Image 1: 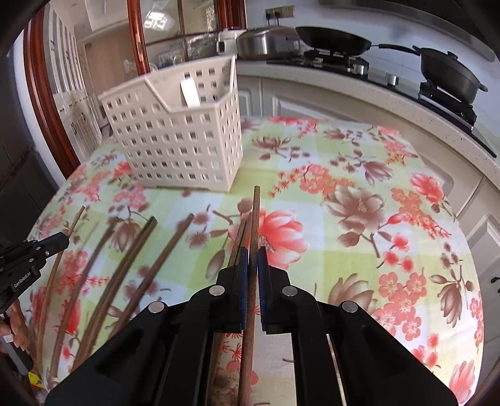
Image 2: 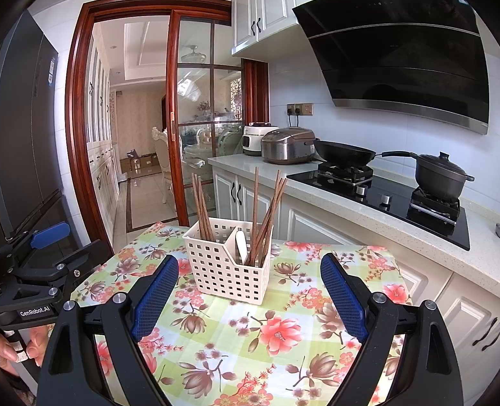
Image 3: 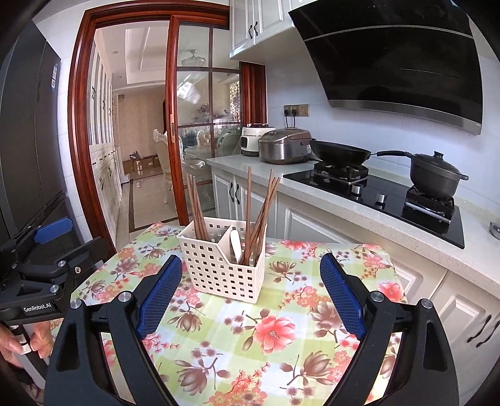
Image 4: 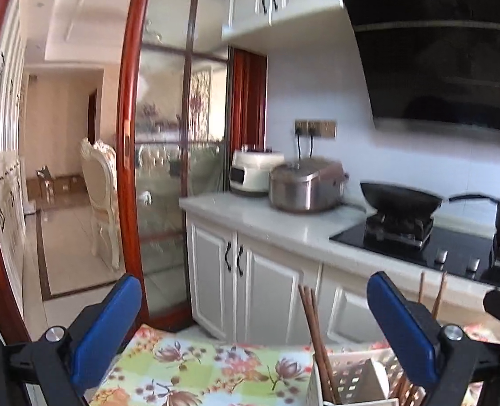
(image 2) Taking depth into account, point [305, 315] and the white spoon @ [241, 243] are 19 centimetres apart.
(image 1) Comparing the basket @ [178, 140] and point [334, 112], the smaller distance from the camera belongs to the basket @ [178, 140].
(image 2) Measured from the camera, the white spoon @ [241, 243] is 37 centimetres away.
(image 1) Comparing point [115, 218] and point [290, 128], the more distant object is point [290, 128].
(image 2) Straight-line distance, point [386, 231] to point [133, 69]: 510 centimetres.
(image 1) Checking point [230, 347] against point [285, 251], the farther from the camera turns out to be point [285, 251].
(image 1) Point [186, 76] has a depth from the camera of 19 centimetres.
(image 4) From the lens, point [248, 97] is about 159 centimetres away.
